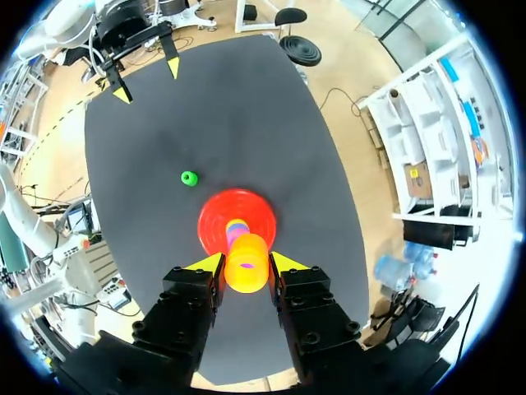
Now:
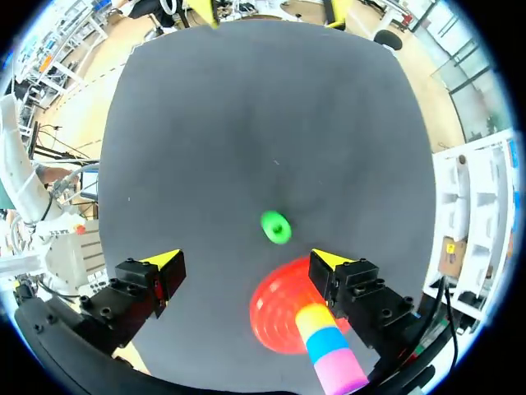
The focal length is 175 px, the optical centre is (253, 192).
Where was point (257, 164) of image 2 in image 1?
[175, 154]
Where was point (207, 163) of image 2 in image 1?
[152, 163]
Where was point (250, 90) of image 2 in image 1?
[163, 116]
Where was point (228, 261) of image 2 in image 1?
[176, 209]
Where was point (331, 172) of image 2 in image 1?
[215, 143]
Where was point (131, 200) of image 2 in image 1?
[119, 200]
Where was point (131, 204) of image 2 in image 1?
[119, 202]
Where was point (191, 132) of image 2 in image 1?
[140, 150]
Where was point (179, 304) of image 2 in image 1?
[161, 252]
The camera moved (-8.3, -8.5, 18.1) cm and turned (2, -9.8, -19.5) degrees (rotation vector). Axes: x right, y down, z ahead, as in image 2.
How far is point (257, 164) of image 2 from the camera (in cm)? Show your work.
Match in image 1: (175, 154)
Lens distortion: too large to triangulate
Estimated depth ≈ 21.3 cm
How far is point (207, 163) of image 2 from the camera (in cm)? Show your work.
Match in image 1: (152, 163)
Lens distortion: too large to triangulate
Estimated depth ≈ 21.6 cm
